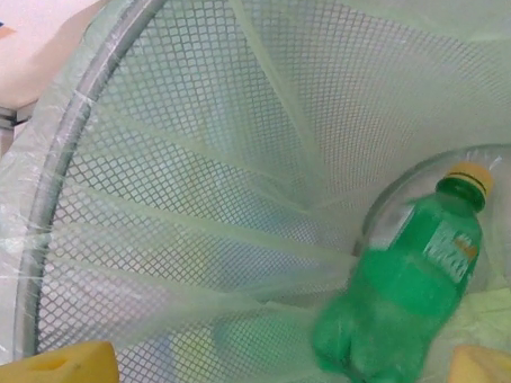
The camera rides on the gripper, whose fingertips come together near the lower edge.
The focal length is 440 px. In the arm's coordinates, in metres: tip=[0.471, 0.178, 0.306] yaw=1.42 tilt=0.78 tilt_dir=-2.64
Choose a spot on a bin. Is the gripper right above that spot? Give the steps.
Bin: at (54, 161)
Going straight down, the gripper lands at: (476, 290)
Gap right in the image ~ -0.103 m
Gap up in the image ~ 0.057 m
Image right, in the arm's axes = (cos(yaw), sin(yaw)) = (cos(1.42), sin(1.42)) = (0.150, 0.989)
Image up, in the arm's axes = (-sin(yaw), cos(yaw)) = (-0.989, 0.150)
Move = gap right * image right + gap up * image up = -0.103 * (0.150, 0.989) + 0.057 * (-0.989, 0.150) = (-0.072, -0.093) m
Target = tip + move = (0.471, 0.178) + (-0.072, -0.093) = (0.399, 0.085) m
Length of the move = sqrt((-0.072)**2 + (-0.093)**2) = 0.118 m
Lined up (within 0.02 m)? 0.118 >= 0.02, so no
